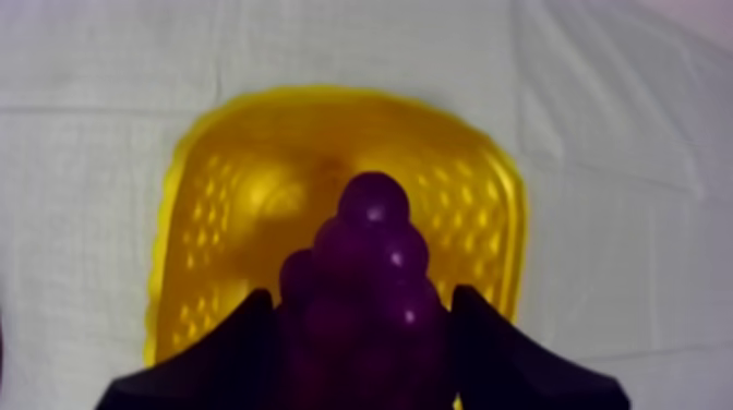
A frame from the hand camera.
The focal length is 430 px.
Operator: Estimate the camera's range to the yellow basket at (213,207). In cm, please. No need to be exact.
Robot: Roughly 23 cm.
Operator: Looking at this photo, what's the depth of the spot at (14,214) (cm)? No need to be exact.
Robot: Roughly 24 cm.
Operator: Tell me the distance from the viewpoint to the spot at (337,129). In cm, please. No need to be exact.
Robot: Roughly 24 cm.
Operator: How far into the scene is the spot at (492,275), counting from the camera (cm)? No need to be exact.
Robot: Roughly 23 cm.
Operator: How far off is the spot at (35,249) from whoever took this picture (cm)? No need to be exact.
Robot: Roughly 25 cm.
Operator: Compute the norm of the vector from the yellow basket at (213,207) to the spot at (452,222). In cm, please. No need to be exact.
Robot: Roughly 15 cm.
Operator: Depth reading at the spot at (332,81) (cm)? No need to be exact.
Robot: Roughly 30 cm.
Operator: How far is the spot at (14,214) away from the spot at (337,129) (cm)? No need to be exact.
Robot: Roughly 27 cm.
